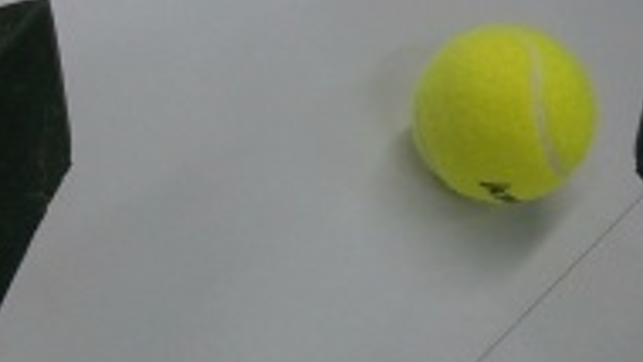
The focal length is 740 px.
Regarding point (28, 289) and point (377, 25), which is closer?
point (28, 289)

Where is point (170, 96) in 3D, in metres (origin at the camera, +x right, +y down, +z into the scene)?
(-0.060, -0.034, 0.291)

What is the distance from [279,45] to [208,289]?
11.8 centimetres

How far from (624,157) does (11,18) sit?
289 millimetres

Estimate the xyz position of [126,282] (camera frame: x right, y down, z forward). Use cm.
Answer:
(-6.5, 3.3, 24.6)

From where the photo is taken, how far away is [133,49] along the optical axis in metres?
0.300

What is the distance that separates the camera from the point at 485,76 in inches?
9.81

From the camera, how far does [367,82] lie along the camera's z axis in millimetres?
315

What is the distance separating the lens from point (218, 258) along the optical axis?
25.8 cm

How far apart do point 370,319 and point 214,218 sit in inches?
2.56

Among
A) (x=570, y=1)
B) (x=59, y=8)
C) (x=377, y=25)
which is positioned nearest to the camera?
(x=59, y=8)

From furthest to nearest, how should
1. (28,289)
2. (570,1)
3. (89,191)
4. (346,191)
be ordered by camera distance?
(570,1), (346,191), (89,191), (28,289)

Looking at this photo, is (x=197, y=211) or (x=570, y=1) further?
(x=570, y=1)

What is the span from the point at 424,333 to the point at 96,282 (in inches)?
4.40

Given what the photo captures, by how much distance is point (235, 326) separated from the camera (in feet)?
0.806

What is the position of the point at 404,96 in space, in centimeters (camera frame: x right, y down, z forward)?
(3.5, -3.7, 31.6)

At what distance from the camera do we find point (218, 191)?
27.2 centimetres

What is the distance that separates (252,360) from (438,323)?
0.067 meters

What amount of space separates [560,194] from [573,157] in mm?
50

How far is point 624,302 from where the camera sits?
11.11 inches

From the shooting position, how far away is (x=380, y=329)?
0.256m

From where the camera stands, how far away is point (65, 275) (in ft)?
0.796

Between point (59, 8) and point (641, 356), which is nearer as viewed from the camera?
point (641, 356)
